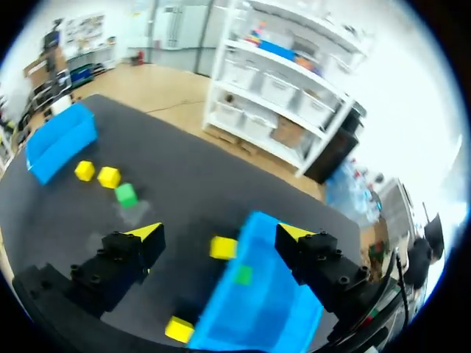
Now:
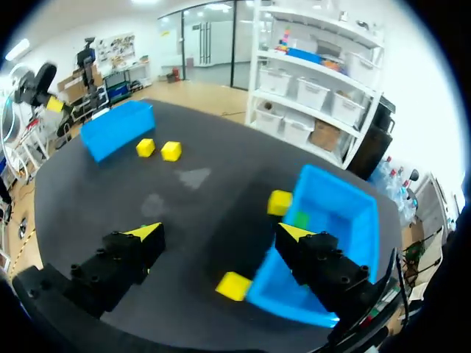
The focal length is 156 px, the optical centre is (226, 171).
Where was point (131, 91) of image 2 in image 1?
[93, 74]
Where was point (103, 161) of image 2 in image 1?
[46, 183]
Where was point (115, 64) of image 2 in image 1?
[82, 45]
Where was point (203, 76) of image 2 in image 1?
[168, 60]
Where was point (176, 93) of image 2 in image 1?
[138, 78]
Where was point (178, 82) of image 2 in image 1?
[142, 66]
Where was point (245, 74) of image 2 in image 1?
[210, 61]
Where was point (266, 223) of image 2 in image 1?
[207, 268]
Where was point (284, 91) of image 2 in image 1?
[248, 84]
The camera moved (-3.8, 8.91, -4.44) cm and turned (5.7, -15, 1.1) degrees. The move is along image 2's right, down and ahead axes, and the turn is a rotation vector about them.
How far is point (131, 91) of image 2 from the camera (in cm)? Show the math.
Match in image 1: (93, 74)
Lens distortion: too large to triangulate
Depth ≈ 300.0 cm
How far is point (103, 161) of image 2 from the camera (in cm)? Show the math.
Match in image 1: (46, 183)
Lens distortion: too large to triangulate
Depth ≈ 32.6 cm
